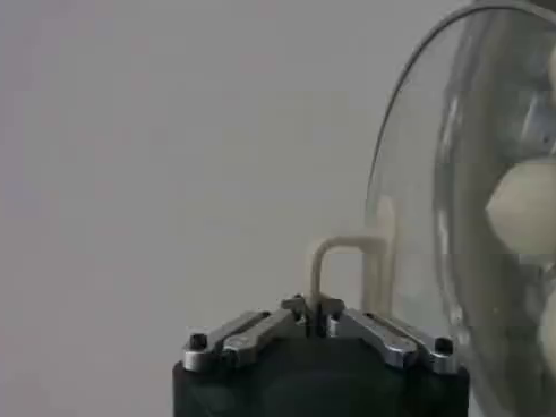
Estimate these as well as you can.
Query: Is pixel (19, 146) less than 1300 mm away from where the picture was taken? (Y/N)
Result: Y
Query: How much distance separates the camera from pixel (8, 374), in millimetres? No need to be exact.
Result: Approximately 541 mm
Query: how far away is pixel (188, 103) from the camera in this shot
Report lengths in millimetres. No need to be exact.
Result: Approximately 499 mm
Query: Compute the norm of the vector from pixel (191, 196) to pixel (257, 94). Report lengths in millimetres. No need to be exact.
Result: Approximately 161 mm
